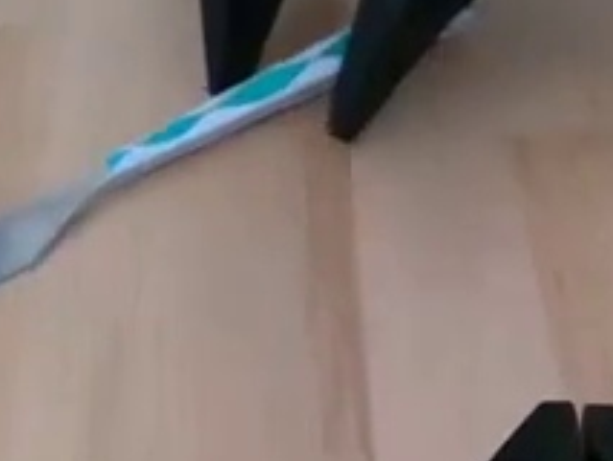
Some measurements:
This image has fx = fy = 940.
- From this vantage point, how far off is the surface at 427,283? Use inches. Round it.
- 10 inches
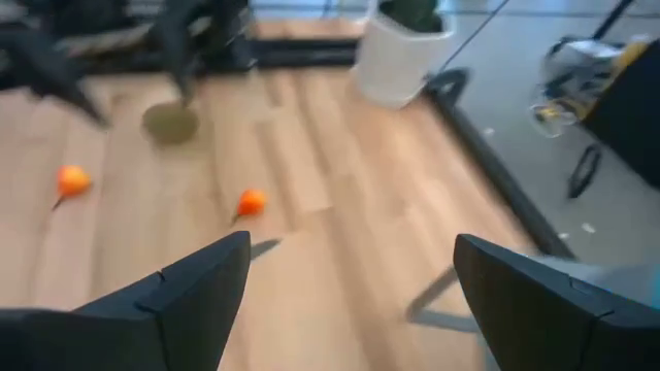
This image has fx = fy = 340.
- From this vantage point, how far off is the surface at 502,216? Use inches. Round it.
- 19 inches
